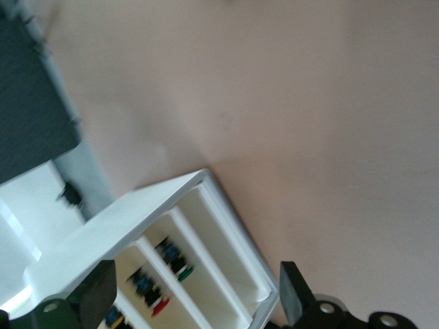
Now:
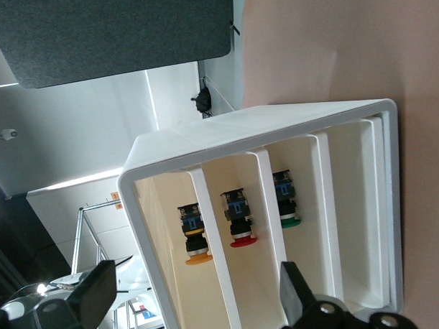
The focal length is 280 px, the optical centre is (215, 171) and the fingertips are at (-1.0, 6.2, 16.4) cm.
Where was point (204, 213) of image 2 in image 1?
[119, 302]
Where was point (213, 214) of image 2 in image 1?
[125, 300]
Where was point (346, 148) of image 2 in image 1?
[197, 205]
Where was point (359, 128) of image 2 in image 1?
[196, 192]
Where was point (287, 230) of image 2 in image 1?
[187, 279]
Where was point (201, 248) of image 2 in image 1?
out of view
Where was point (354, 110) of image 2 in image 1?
[186, 184]
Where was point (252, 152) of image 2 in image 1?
[135, 242]
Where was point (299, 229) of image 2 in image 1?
[196, 273]
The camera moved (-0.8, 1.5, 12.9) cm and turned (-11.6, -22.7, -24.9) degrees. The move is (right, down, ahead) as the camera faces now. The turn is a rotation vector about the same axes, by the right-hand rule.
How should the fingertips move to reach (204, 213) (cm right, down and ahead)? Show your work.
Same point in image 1: (119, 302)
Lens distortion: small
With the camera's turn undone = (119, 302) rotated by (11.6, 22.7, 24.9) degrees = (204, 209)
Parallax in y = 209 - 213 = -4 px, too small to triangulate
Depth ≈ 26.5 cm
Right of the camera = (x - centre x) · depth / focal length = (204 - 215) · 26.5 / 280 = -1.0 cm
Down from the camera = (y - centre y) · depth / focal length = (213 - 171) · 26.5 / 280 = 4.0 cm
From the fingertips = (right, down, depth) - fingertips = (-1.0, 4.0, 26.5) - (-1.0, 6.2, 16.4) = (0.0, -2.2, 10.1) cm
Would closing now pinch that exact spot? no
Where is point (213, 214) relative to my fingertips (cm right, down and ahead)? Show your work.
Same point in image 1: (125, 300)
Lens distortion: small
With the camera's turn undone = (125, 300) rotated by (11.6, 22.7, 24.9) degrees = (209, 210)
Parallax in x = 209 - 213 = -4 px, too small to triangulate
Depth ≈ 26.5 cm
Right of the camera = (x - centre x) · depth / focal length = (213 - 215) · 26.5 / 280 = -0.2 cm
Down from the camera = (y - centre y) · depth / focal length = (214 - 171) · 26.5 / 280 = 4.1 cm
From the fingertips = (right, down, depth) - fingertips = (-0.2, 4.1, 26.5) - (-1.0, 6.2, 16.4) = (0.8, -2.1, 10.1) cm
Would closing now pinch that exact spot? no
